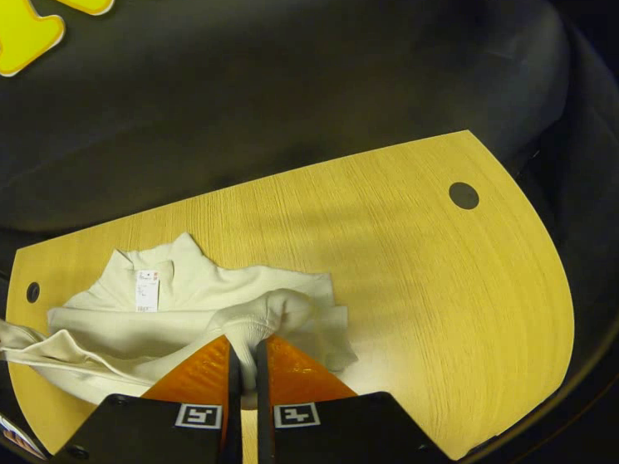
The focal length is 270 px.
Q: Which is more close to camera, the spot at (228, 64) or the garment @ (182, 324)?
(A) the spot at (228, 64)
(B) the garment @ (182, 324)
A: A
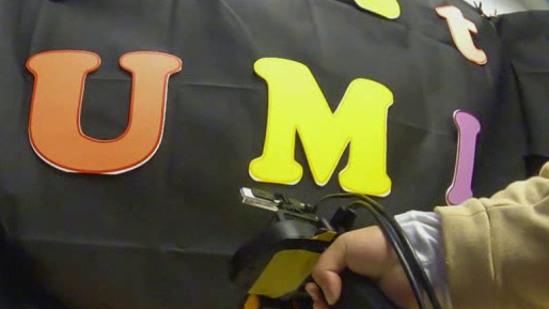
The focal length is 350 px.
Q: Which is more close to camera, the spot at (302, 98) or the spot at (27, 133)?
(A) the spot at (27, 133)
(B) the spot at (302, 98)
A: A
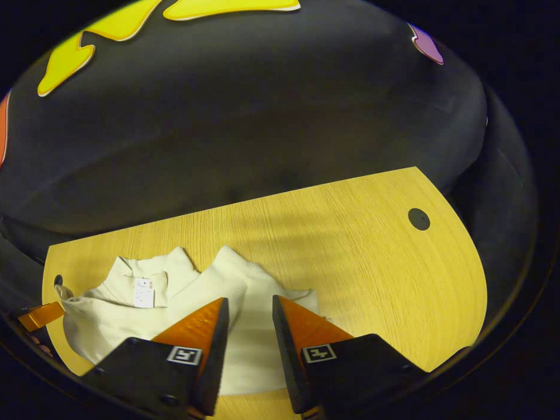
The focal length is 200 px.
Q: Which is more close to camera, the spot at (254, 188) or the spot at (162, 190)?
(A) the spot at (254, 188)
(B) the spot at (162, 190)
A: B
